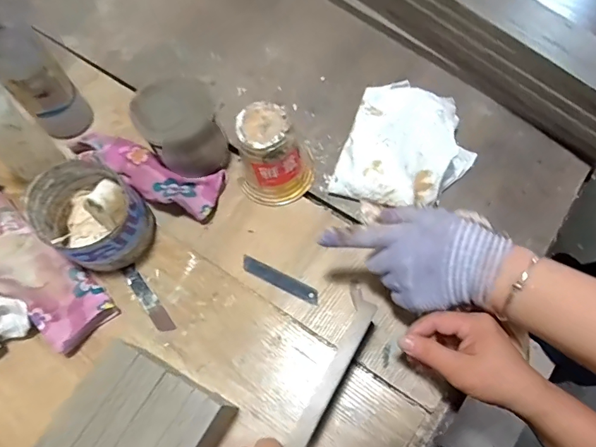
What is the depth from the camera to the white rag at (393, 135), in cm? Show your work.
Edges: (339, 156), (476, 156)
True size across the view ≈ 16.5 cm
Size in the image = 476 - 339 = 137 px
Focal length ≈ 420 px
Distance from the camera = focal length × true size / size in the image = 420 × 16.5 / 137 = 50.6 cm
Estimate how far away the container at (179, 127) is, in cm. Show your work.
Edges: (161, 80), (196, 177)
True size across the view ≈ 11.8 cm
Size in the image = √((196 - 161)² + (177 - 80)²) = 103 px
Distance from the camera = focal length × true size / size in the image = 420 × 11.8 / 103 = 48.1 cm
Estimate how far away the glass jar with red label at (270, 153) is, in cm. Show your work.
Edges: (271, 102), (271, 205)
True size across the view ≈ 11.8 cm
Size in the image = 205 - 102 = 103 px
Distance from the camera = focal length × true size / size in the image = 420 × 11.8 / 103 = 48.1 cm
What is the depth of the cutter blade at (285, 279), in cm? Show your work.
Edges: (243, 261), (318, 299)
True size across the view ≈ 9.5 cm
Size in the image = √((318 - 243)² + (299 - 261)²) = 84 px
Distance from the camera = focal length × true size / size in the image = 420 × 9.5 / 84 = 47.5 cm
